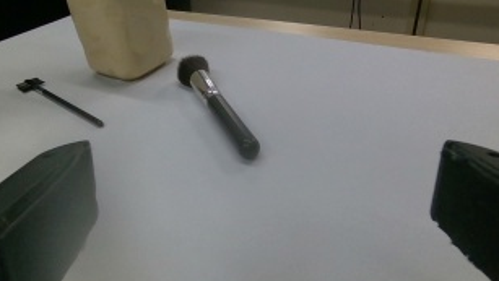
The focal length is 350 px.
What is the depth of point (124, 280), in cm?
18.9
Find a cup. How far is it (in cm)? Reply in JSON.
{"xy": [119, 15], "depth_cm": 34.7}
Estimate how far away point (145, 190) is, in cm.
24.4
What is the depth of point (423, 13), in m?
1.347
